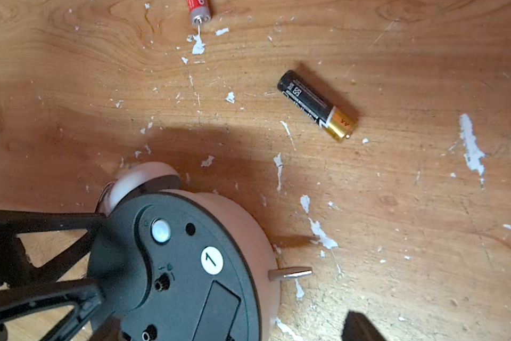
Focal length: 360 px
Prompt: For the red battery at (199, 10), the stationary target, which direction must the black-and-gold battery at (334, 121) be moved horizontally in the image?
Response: Left

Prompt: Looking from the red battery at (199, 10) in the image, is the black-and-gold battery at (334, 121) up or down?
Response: Down

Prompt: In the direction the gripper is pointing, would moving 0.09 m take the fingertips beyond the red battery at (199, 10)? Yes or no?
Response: No

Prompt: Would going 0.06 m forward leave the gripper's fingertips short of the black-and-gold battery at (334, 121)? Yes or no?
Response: Yes

